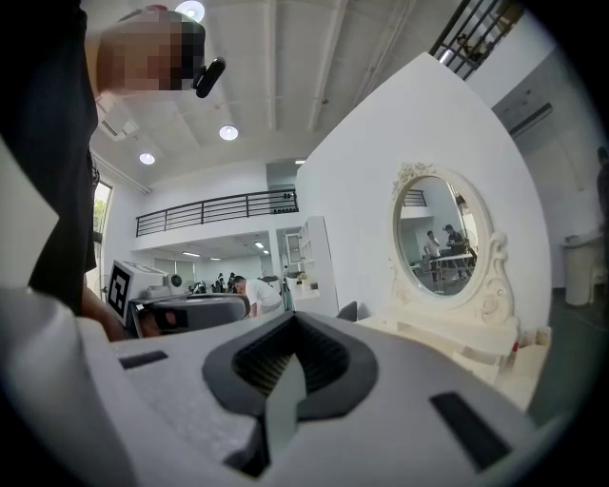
Point x=193, y=175 further away than point x=363, y=134? (yes/no)
yes
Distance of point x=248, y=158 from the lens? [centimeters]
425 centimetres
I'd like the distance from the camera to point x=346, y=248. [centimeters]
150 centimetres
Estimate depth: point x=327, y=223. [centimeters]
202 centimetres
